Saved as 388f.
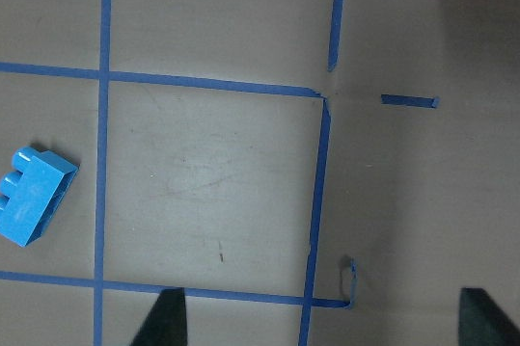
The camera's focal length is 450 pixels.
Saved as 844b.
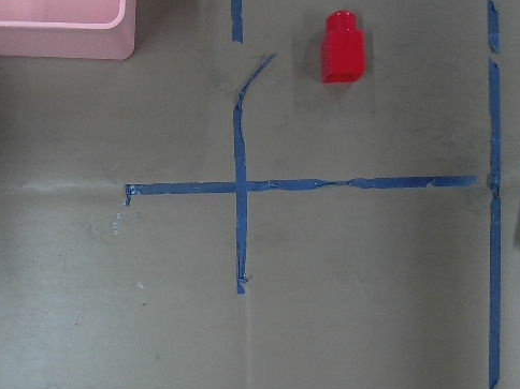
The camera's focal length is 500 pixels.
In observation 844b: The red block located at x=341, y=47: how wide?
approx. 3.7 cm
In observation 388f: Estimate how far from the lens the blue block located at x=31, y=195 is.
approx. 46.8 cm
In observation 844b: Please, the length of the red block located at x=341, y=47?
approx. 6.3 cm
